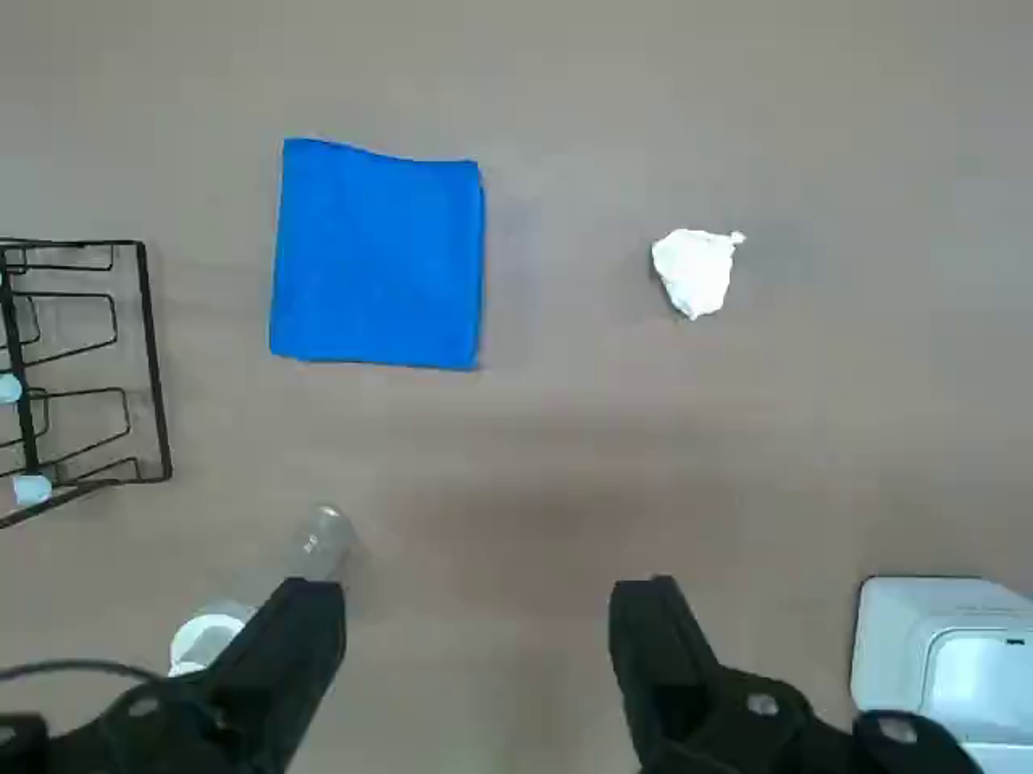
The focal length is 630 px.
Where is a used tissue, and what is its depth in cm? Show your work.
Position in the image: (696, 271)
Edges: (693, 320), (698, 231)
Span in the image = sqrt((698 - 693)^2 + (320 - 231)^2) = 89 px
Real span ≈ 7.9 cm
Depth = focal length * real span / span in the image = 630 * 7.9 / 89 = 55.9 cm
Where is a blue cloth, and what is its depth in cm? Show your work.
Position in the image: (381, 253)
Edges: (276, 247), (484, 262)
Span in the image = sqrt((484 - 276)^2 + (262 - 247)^2) = 209 px
Real span ≈ 18.2 cm
Depth = focal length * real span / span in the image = 630 * 18.2 / 209 = 54.9 cm
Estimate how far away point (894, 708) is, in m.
0.561
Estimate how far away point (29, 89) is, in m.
0.558
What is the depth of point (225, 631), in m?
0.397
